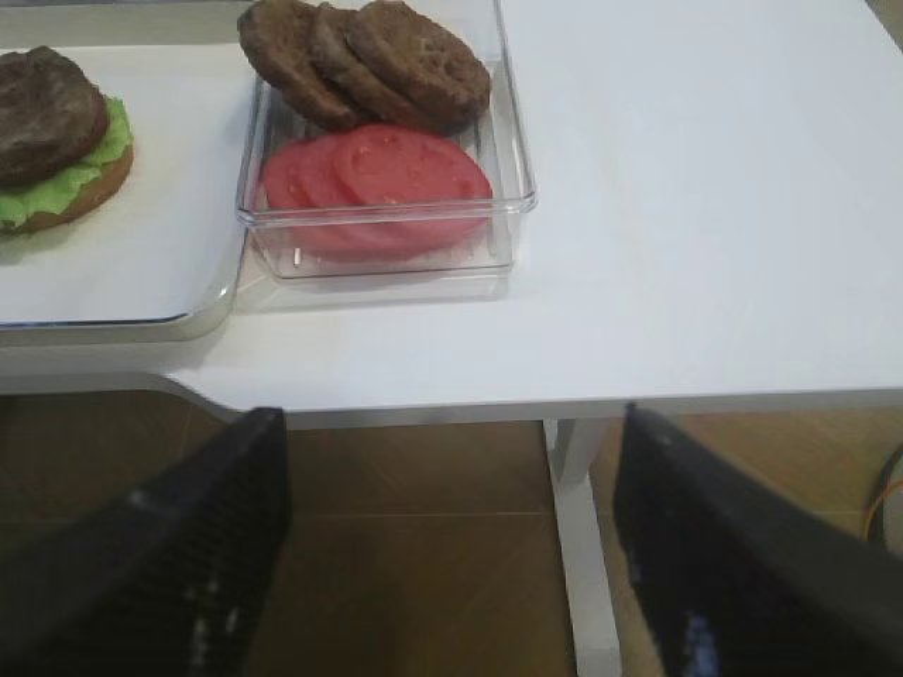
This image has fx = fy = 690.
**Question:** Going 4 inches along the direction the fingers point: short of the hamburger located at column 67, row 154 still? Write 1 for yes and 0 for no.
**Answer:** 1

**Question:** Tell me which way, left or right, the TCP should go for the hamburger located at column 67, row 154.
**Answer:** I'd say left.

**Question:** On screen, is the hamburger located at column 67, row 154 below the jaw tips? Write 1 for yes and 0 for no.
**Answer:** 0.

